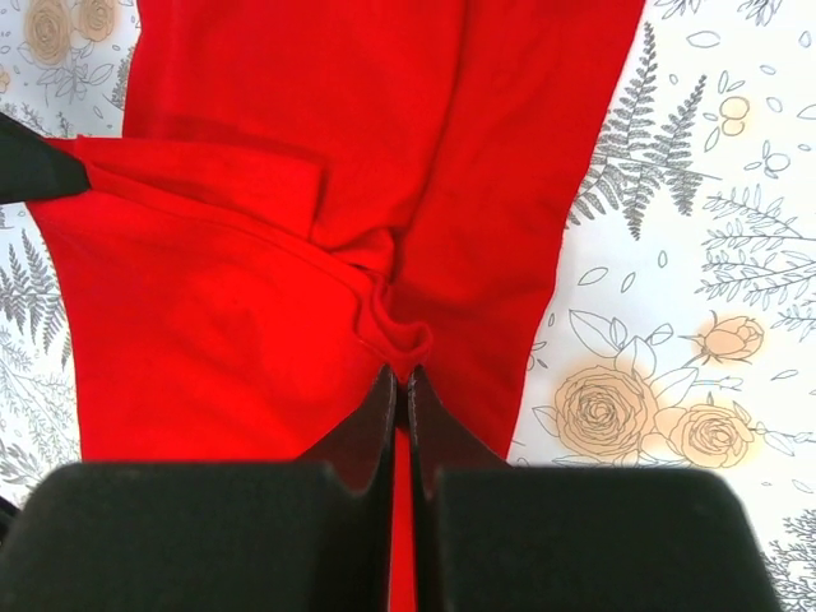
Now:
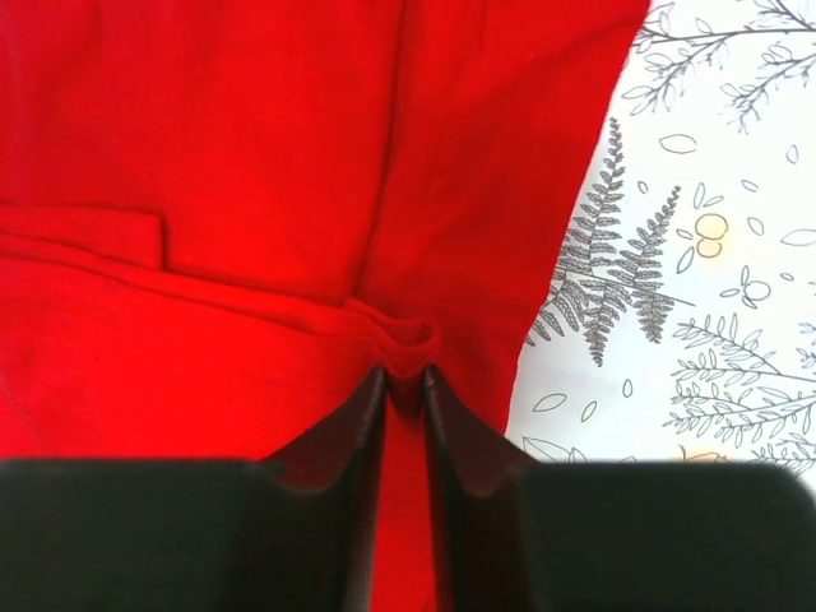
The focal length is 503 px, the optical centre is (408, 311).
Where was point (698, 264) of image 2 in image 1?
[723, 142]
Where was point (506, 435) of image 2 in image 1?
[551, 311]
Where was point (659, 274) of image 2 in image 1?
[689, 153]
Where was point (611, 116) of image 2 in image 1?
[645, 22]
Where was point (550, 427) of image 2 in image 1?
[593, 299]
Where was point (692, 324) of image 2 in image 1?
[720, 196]
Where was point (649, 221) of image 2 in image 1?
[679, 107]
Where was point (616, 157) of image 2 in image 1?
[650, 55]
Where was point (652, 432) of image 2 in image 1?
[685, 299]
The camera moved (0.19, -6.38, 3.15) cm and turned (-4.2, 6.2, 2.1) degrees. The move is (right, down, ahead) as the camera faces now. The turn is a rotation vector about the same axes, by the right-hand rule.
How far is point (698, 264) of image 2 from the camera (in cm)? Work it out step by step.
Match in image 1: (723, 142)
Lens distortion: small
Corrected for the turn = (723, 142) rotated by (4.2, -6.2, -2.1) degrees = (652, 101)
Shift in y = 101 - 264 = -163 px
Pixels from centre = 101 - 311 = -210 px
Depth = (focal length * move down - pixels from centre * move ahead) / shift = (503 * (-6.38) - (-210) * 3.15) / (-163) = (-3209.14 - (-661.5)) / (-163) = -2547.64 / (-163) = 15.6 cm
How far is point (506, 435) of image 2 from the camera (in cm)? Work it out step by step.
Match in image 1: (551, 311)
Lens distortion: small
Corrected for the turn = (551, 311) rotated by (4.2, -6.2, -2.1) degrees = (493, 270)
Shift in y = 270 - 435 = -165 px
Pixels from centre = 270 - 311 = -41 px
Depth = (focal length * move down - pixels from centre * move ahead) / shift = (503 * (-6.38) - (-41) * 3.15) / (-165) = (-3209.14 - (-129.15)) / (-165) = -3079.99 / (-165) = 18.7 cm
